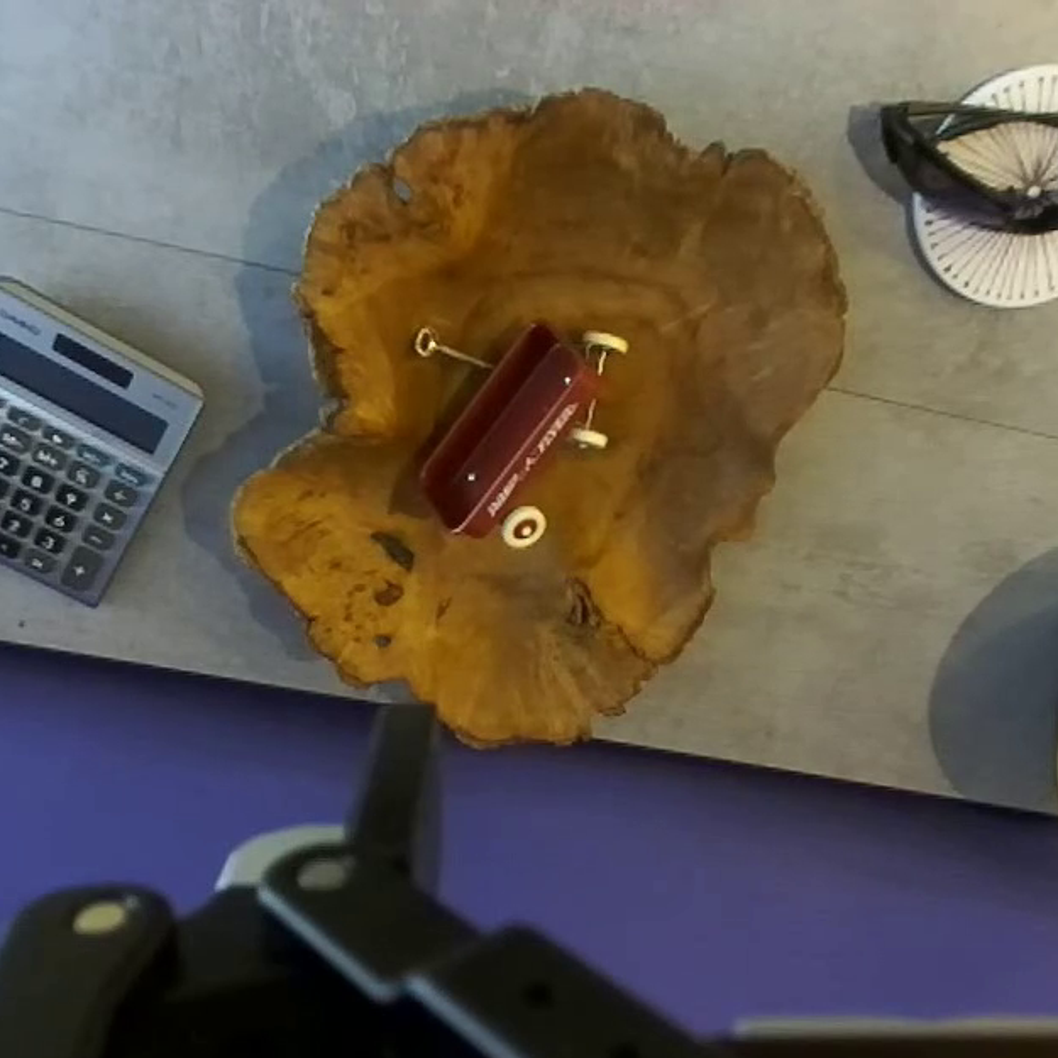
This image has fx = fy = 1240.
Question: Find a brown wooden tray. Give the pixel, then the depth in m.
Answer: (566, 635), 0.626 metres

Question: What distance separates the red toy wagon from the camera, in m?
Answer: 0.549 metres

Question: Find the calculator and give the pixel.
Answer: (53, 446)

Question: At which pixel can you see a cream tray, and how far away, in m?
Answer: no cream tray in view

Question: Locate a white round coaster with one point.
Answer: (1006, 273)

